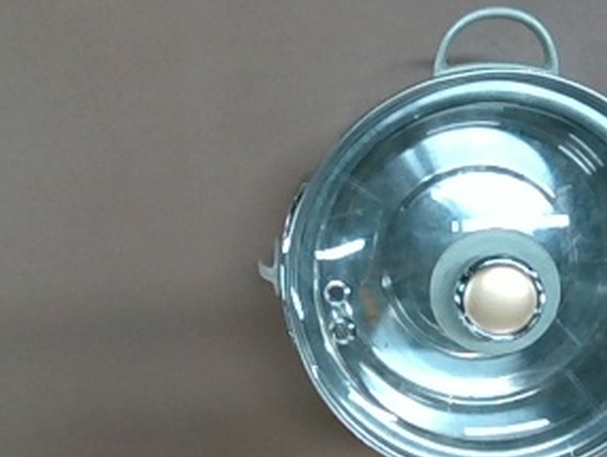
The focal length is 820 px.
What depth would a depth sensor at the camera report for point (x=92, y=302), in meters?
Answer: 0.638
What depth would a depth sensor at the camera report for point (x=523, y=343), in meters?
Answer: 0.434
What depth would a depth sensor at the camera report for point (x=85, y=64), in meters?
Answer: 0.626
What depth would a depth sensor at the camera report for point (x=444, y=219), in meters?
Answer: 0.563
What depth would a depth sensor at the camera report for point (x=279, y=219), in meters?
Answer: 0.616
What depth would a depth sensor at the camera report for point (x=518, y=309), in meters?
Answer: 0.409
